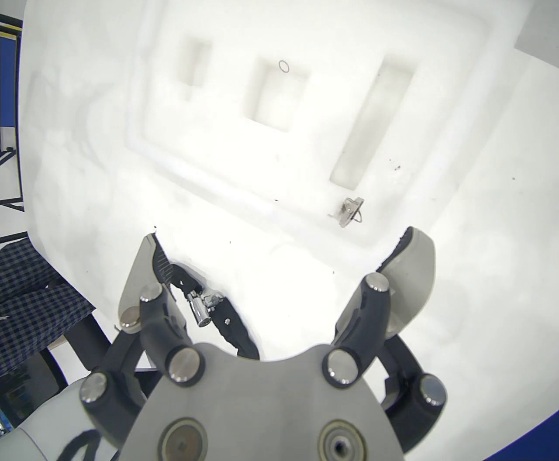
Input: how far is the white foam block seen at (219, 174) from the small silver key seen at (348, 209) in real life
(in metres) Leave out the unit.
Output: 0.123
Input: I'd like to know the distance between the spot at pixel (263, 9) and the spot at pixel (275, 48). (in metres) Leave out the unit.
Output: 0.031
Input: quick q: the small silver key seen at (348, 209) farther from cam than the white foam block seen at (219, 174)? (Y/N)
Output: N
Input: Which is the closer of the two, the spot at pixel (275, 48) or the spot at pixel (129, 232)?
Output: spot at pixel (275, 48)
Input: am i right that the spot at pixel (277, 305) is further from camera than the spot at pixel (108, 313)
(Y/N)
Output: N
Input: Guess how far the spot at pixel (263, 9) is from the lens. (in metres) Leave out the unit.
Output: 0.155
